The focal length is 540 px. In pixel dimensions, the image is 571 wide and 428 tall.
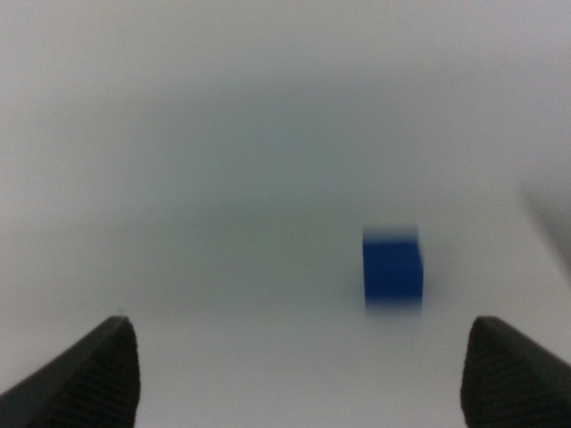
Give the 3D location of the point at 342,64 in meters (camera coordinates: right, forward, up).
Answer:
(0.060, 0.572, 0.158)

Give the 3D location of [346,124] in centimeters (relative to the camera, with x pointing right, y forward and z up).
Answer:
(6.9, 61.3, 10.2)

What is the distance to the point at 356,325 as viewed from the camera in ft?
1.500

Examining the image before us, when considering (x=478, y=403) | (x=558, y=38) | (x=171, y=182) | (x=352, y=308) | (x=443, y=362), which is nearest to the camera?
(x=478, y=403)

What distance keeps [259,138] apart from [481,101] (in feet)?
0.811

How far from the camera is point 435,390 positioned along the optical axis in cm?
40.2

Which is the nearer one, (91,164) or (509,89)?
(509,89)

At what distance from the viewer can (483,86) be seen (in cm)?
58.0

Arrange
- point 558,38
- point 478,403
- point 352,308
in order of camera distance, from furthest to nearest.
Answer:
point 558,38
point 352,308
point 478,403

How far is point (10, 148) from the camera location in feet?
2.139

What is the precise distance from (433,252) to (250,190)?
0.217m

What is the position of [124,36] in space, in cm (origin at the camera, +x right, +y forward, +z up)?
(-16.9, 56.3, 18.7)

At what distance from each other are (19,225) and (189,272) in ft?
0.758

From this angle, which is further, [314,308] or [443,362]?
[314,308]

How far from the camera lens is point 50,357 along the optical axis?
1.501ft

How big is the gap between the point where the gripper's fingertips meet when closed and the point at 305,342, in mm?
337

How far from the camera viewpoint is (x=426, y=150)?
62.6 centimetres

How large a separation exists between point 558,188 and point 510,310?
26.8 centimetres

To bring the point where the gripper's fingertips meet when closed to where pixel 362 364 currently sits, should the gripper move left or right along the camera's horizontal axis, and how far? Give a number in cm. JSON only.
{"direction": "right", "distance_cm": 5.7}

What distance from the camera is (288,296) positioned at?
490 mm

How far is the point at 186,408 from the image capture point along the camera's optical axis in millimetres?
410

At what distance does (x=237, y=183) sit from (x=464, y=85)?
0.270 m

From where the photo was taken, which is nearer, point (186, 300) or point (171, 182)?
point (186, 300)

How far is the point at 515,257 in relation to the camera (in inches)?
19.57

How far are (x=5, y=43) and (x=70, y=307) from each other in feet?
0.973

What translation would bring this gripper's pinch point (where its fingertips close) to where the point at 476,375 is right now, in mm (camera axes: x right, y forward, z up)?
(36, -5, -2)

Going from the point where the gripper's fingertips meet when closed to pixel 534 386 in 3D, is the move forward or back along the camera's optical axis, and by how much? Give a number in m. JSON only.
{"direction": "back", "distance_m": 0.027}
